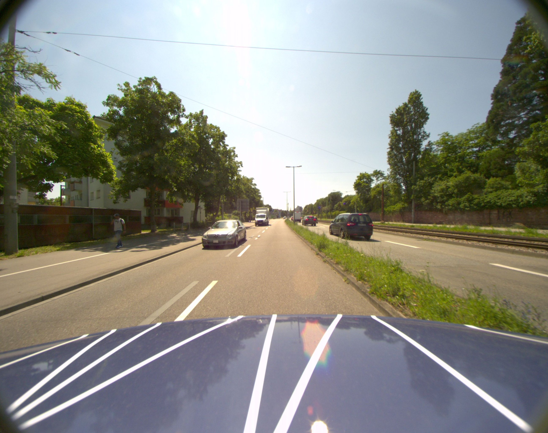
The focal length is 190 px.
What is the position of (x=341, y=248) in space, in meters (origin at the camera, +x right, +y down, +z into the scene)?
(3.04, 1.37, 8.84)

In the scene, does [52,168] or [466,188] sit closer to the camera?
[52,168]

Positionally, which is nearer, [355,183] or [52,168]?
[52,168]

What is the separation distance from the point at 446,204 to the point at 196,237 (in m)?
31.1

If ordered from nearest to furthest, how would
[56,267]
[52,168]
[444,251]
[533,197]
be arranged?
[56,267] → [444,251] → [52,168] → [533,197]

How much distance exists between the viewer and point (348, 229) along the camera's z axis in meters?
11.7

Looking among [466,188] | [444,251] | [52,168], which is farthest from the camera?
[466,188]

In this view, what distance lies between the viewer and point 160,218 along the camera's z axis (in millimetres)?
30205

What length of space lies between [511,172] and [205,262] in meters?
34.8

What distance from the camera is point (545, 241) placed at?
11.9 metres

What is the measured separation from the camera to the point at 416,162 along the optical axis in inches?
1307

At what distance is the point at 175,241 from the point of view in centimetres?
1266

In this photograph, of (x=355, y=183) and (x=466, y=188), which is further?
(x=355, y=183)

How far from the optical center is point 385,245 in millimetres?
11344

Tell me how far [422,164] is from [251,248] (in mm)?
36995

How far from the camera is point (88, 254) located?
851 cm

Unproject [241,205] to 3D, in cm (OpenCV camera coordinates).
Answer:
(-797, -311, 4530)

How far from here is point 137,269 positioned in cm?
628

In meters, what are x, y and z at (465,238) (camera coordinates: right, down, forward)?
(13.65, 1.44, 13.83)

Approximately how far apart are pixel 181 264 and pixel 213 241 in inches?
93.7

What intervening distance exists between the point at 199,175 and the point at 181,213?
13212 millimetres

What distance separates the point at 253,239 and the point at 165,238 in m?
6.35

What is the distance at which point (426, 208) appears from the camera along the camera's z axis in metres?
29.4
